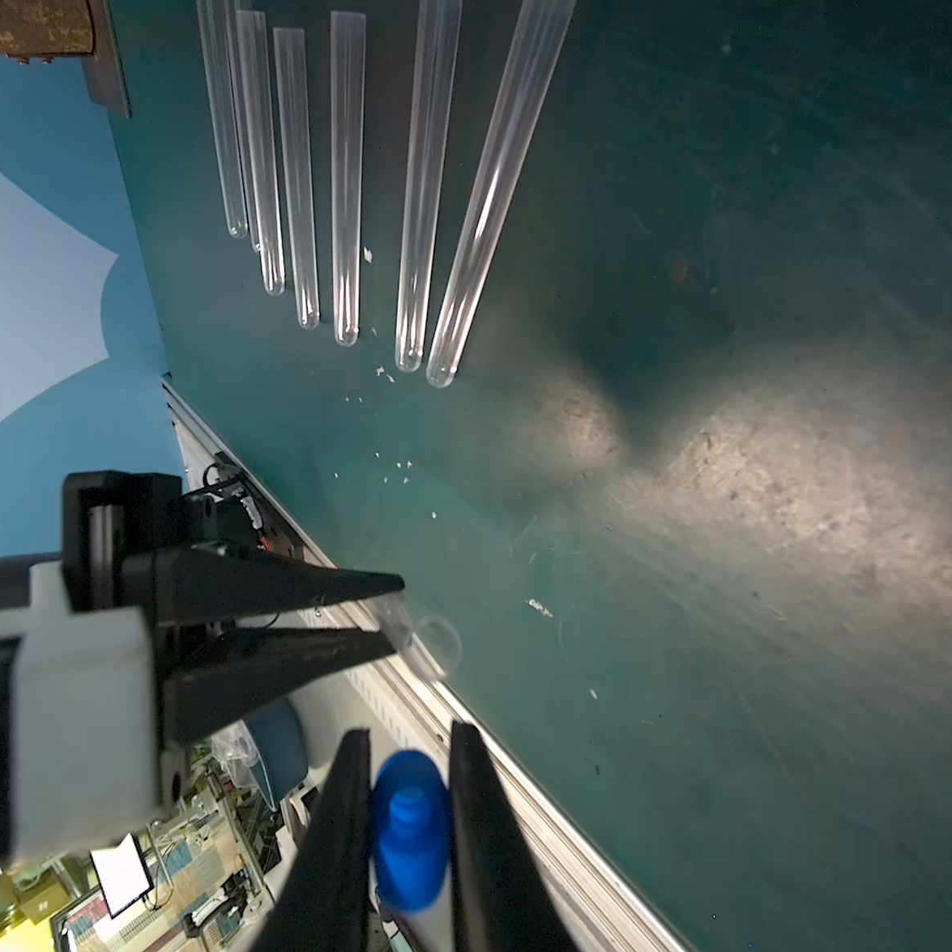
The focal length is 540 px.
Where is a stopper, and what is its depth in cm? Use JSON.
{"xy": [407, 833], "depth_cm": 7.6}
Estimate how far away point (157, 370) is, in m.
0.765
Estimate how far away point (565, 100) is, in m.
0.176
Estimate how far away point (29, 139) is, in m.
0.575
